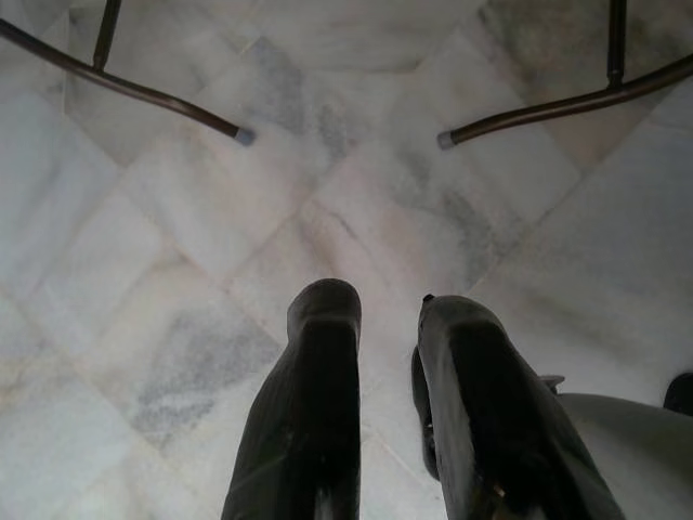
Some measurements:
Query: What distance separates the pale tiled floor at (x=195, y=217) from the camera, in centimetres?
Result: 70.5cm
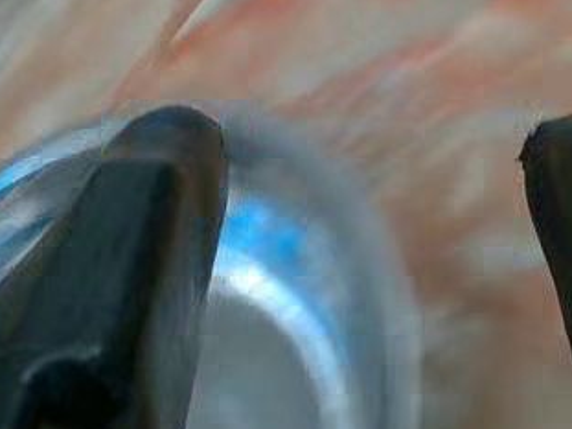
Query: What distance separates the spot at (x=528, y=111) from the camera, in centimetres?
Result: 17.5cm
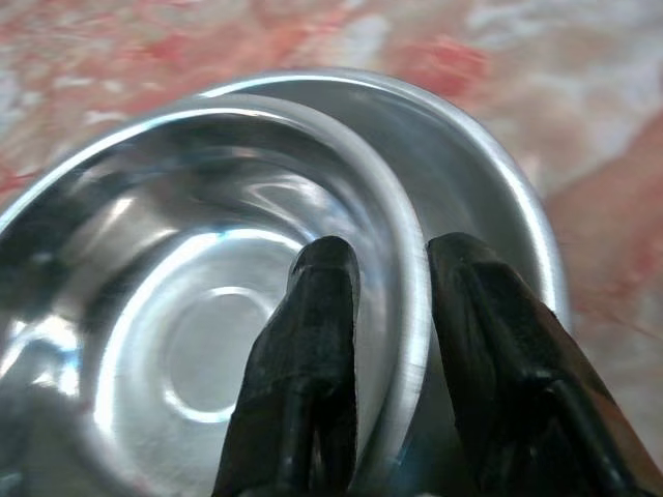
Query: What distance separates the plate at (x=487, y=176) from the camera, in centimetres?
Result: 12.9cm
